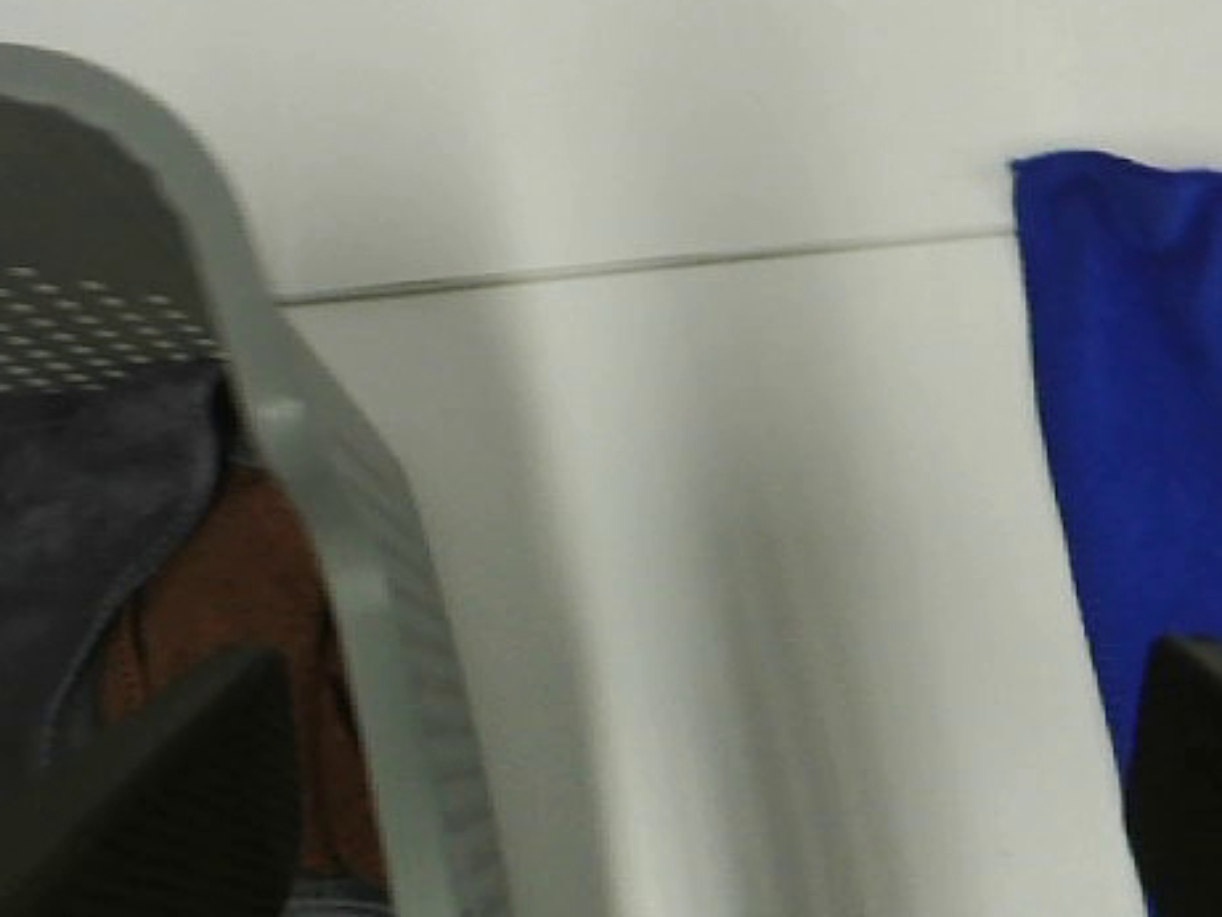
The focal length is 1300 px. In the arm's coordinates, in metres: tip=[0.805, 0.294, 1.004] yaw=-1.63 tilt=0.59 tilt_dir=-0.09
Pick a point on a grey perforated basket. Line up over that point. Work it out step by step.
Grey perforated basket: pixel (62, 250)
Going straight down, the gripper lands at: (673, 710)
Offset right in the picture ≈ -0.128 m
Offset up in the picture ≈ 0.092 m
Picture right, in the arm's axes = (cos(yaw), sin(yaw)) = (cos(-1.63), sin(-1.63)) = (-0.059, -0.998)
Picture up, in the arm's axes = (-sin(yaw), cos(yaw)) = (0.998, -0.059)
Move = offset right × picture right + offset up × picture up = -0.128 × (-0.059, -0.998) + 0.092 × (0.998, -0.059) = (0.099, 0.122) m
New position = tip + move = (0.805, 0.294) + (0.099, 0.122) = (0.904, 0.416) m
Distance to move = √(0.099² + 0.122²) = 0.157 m
Lined up already (within 0.02 m)? 0.157 ≥ 0.02, so no
